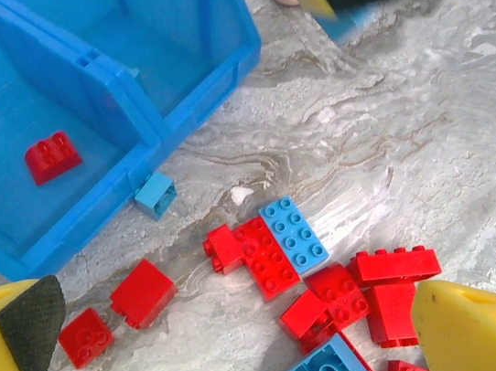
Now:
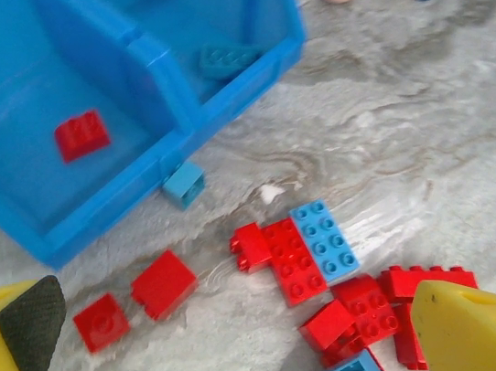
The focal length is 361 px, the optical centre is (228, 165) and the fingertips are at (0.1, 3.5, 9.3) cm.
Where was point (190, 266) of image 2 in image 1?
[167, 272]
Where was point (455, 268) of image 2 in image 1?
[417, 247]
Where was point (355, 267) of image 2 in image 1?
[325, 257]
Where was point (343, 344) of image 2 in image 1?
[318, 330]
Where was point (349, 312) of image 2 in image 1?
[321, 301]
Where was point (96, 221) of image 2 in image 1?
[71, 238]
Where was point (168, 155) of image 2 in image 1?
[136, 168]
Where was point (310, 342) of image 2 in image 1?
[288, 332]
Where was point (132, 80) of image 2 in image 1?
[94, 100]
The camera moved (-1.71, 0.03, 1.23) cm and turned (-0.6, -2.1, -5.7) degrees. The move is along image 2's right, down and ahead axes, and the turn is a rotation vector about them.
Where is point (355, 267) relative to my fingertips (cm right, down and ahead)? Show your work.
Same point in image 1: (325, 257)
Lens distortion: small
Corrected for the turn = (325, 257) rotated by (0.6, 2.1, 5.7) degrees = (329, 264)
Parallax in x = 329 - 355 = -26 px
Pixels from centre = 329 - 228 = 101 px
Depth = (focal length * move right - pixels from centre * move ahead) / parallax = (361 * (-1.71) - 101 * 1.23) / (-26) = (-617.31 - 124.23) / (-26) = -741.54 / (-26) = 28.5 cm
Right of the camera = (x - centre x) * depth / focal length = (355 - 228) * 28.5 / 361 = 10.0 cm
Down from the camera = (y - centre y) * depth / focal length = (267 - 165) * 28.5 / 361 = 8.1 cm
From the fingertips = (right, down, depth) - fingertips = (10.0, 8.1, 28.5) - (0.1, 3.5, 9.3) = (9.9, 4.6, 19.2) cm
Would closing now pinch that exact spot? no
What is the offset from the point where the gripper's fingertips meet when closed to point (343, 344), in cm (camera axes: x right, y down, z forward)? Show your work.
Same point in image 1: (318, 330)
Lens distortion: small
Corrected for the turn = (318, 330) rotated by (0.6, 2.1, 5.7) degrees = (315, 336)
Parallax in x = 315 - 343 = -28 px
Pixels from centre = 315 - 228 = 87 px
Depth = (focal length * move right - pixels from centre * move ahead) / parallax = (361 * (-1.71) - 87 * 1.23) / (-28) = (-617.31 - 107.01) / (-28) = -724.32 / (-28) = 25.9 cm
Right of the camera ≈ 8.4 cm
Down from the camera ≈ 13.0 cm
From the fingertips = (right, down, depth) - fingertips = (8.4, 13.0, 25.9) - (0.1, 3.5, 9.3) = (8.3, 9.5, 16.6) cm
Would closing now pinch that exact spot? no
